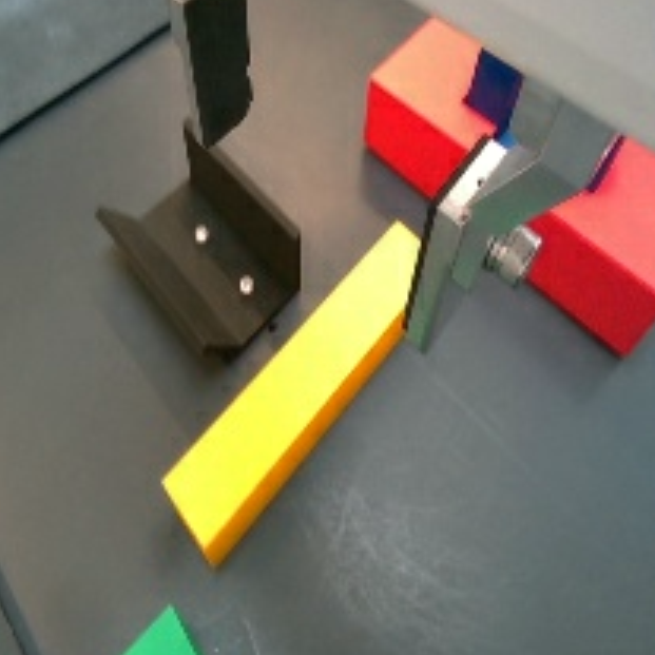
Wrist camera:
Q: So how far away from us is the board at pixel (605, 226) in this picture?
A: 328 millimetres
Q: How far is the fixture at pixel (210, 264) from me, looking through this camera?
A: 356 millimetres
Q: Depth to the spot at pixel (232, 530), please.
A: 267 millimetres
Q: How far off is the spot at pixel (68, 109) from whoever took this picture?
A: 427 millimetres
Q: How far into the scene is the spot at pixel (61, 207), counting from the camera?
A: 380 millimetres
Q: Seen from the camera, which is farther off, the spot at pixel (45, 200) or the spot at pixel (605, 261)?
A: The spot at pixel (45, 200)
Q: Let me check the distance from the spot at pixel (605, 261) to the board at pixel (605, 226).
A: 19 millimetres
